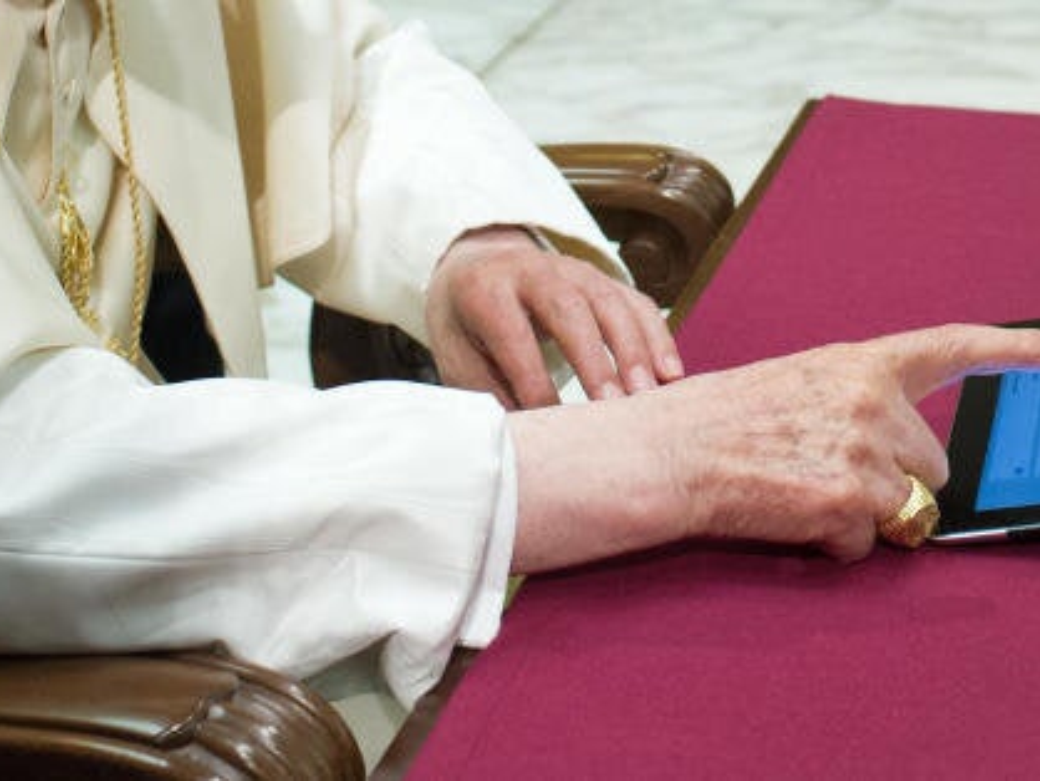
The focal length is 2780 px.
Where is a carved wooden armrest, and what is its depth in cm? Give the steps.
Pixel: (625, 215)
Edges: (312, 369), (720, 175)
Size in the image = √((720 - 312)² + (369 - 175)²) = 452 px
Physical size ≈ 30.5 cm
Distance from the camera = focal length · physical size / size in the image = 2780 · 30.5 / 452 = 187.6 cm
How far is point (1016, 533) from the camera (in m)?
1.388
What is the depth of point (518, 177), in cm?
177.3
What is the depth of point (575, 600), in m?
1.398
